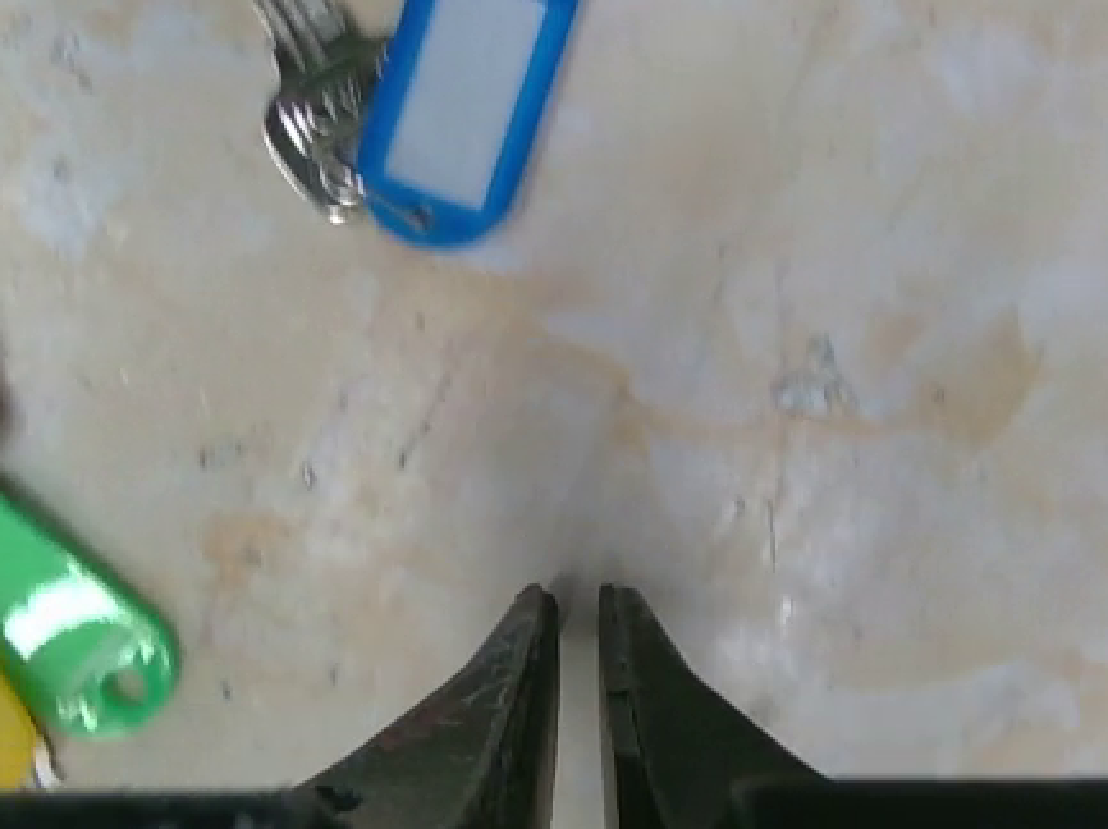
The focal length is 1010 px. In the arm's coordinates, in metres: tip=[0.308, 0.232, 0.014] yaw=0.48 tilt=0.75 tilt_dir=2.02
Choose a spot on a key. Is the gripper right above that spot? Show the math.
Key: at (328, 62)
Where the gripper would land: (583, 599)
Error right in the picture ~ -0.036 m
Error up in the picture ~ 0.076 m
Picture right, in the arm's axes = (cos(yaw), sin(yaw)) = (cos(0.48), sin(0.48)) = (0.887, 0.462)
Picture up, in the arm's axes = (-sin(yaw), cos(yaw)) = (-0.462, 0.887)
Move = error right * picture right + error up * picture up = -0.036 * (0.887, 0.462) + 0.076 * (-0.462, 0.887) = (-0.067, 0.051) m
New position = tip + move = (0.308, 0.232) + (-0.067, 0.051) = (0.241, 0.283) m
Length of the move = sqrt((-0.067)**2 + 0.051**2) = 0.084 m
Lined up (within 0.02 m)? 0.084 >= 0.02, so no
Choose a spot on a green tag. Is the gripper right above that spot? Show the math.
Green tag: at (83, 651)
Where the gripper would land: (583, 599)
Error right in the picture ~ -0.074 m
Error up in the picture ~ -0.008 m
Picture right, in the arm's axes = (cos(yaw), sin(yaw)) = (cos(0.48), sin(0.48)) = (0.887, 0.462)
Picture up, in the arm's axes = (-sin(yaw), cos(yaw)) = (-0.462, 0.887)
Move = error right * picture right + error up * picture up = -0.074 * (0.887, 0.462) + (-0.008) * (-0.462, 0.887) = (-0.062, -0.041) m
New position = tip + move = (0.308, 0.232) + (-0.062, -0.041) = (0.246, 0.191) m
Length of the move = sqrt((-0.062)**2 + (-0.041)**2) = 0.074 m
Lined up (within 0.02 m)? 0.074 >= 0.02, so no
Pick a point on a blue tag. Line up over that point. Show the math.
Blue tag: at (482, 37)
Where the gripper would land: (583, 599)
Error right in the picture ~ -0.015 m
Error up in the picture ~ 0.080 m
Picture right, in the arm's axes = (cos(yaw), sin(yaw)) = (cos(0.48), sin(0.48)) = (0.887, 0.462)
Picture up, in the arm's axes = (-sin(yaw), cos(yaw)) = (-0.462, 0.887)
Move = error right * picture right + error up * picture up = -0.015 * (0.887, 0.462) + 0.080 * (-0.462, 0.887) = (-0.050, 0.064) m
New position = tip + move = (0.308, 0.232) + (-0.050, 0.064) = (0.258, 0.296) m
Length of the move = sqrt((-0.050)**2 + 0.064**2) = 0.081 m
Already lined up (within 0.02 m)? 0.081 >= 0.02, so no
